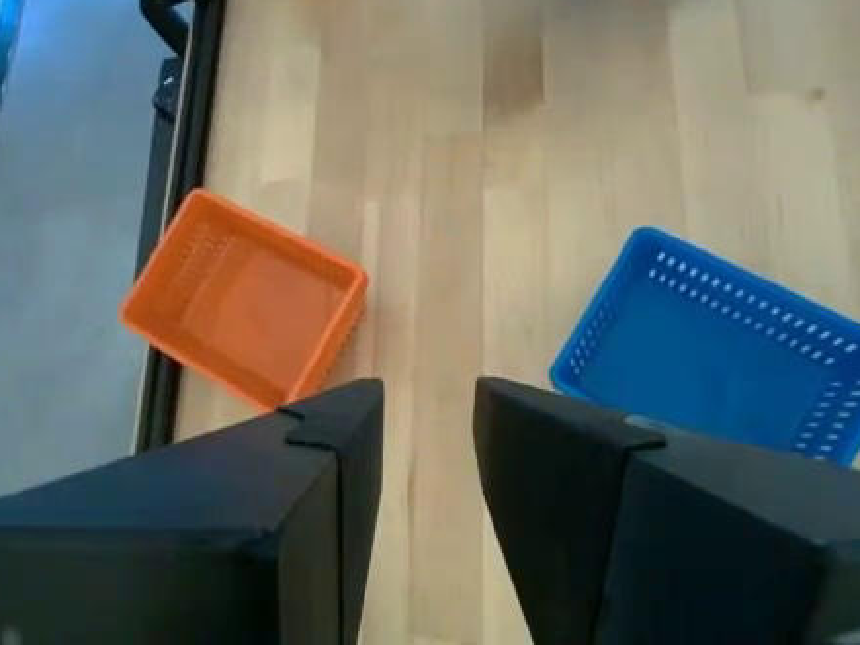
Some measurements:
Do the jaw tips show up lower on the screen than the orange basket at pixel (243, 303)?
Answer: Yes.
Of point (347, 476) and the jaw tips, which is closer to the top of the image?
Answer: The jaw tips are closer to the top edge than point (347, 476).
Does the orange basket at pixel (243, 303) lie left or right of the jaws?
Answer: Confirmed: left.
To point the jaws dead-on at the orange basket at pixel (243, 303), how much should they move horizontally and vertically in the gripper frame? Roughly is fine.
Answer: Move the gripper 4 inches left and 5 inches down.
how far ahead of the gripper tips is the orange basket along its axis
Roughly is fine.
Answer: Approximately 15 inches.
